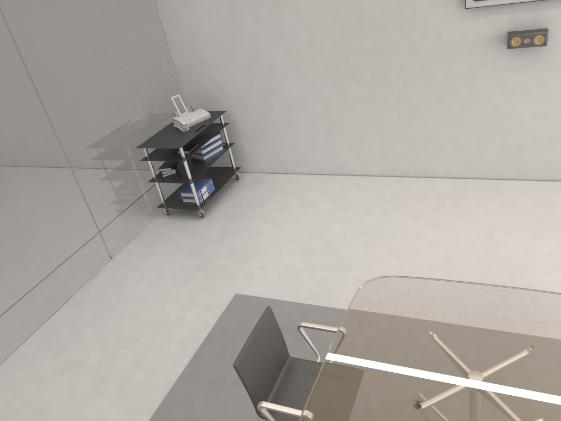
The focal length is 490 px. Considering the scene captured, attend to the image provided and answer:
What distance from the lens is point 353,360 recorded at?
2.33 meters

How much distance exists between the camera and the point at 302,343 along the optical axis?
345 cm

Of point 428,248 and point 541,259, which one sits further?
point 428,248

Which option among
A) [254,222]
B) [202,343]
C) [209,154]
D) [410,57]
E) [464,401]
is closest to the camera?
[464,401]

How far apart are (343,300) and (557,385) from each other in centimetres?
186

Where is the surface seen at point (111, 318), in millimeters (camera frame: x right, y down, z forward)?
(-1421, 905, 4084)

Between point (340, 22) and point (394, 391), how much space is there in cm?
358

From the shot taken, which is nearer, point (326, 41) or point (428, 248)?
point (428, 248)

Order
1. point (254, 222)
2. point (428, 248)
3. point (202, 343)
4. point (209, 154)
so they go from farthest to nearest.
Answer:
point (209, 154) → point (254, 222) → point (428, 248) → point (202, 343)

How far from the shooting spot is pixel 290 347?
3433mm

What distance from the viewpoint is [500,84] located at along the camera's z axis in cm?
437

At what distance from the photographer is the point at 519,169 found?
4713 millimetres

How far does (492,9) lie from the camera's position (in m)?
4.08

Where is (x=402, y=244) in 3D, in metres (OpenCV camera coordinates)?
(1.06, 0.30, 4.22)

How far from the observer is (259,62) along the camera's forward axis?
16.9 ft

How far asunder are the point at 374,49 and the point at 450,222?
1.78m

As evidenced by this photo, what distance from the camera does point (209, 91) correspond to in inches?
221

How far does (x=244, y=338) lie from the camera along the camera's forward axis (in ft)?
11.8

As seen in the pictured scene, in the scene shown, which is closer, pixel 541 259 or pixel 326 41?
pixel 541 259

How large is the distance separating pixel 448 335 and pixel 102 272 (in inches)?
136

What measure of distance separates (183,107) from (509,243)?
3847 mm

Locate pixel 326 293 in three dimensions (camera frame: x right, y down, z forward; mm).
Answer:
(368, 660, 3861)

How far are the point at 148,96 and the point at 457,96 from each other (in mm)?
3159
